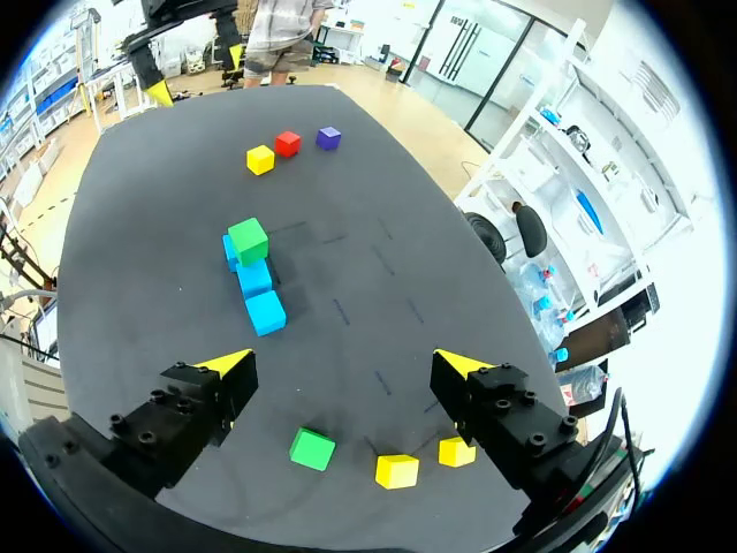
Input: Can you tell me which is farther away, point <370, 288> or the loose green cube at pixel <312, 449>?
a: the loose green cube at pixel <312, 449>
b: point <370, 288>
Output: b
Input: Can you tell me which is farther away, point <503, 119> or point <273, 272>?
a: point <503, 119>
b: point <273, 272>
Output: a
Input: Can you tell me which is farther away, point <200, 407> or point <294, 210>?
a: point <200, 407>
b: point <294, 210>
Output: b
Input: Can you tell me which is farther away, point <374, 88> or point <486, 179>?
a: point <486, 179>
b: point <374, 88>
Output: b
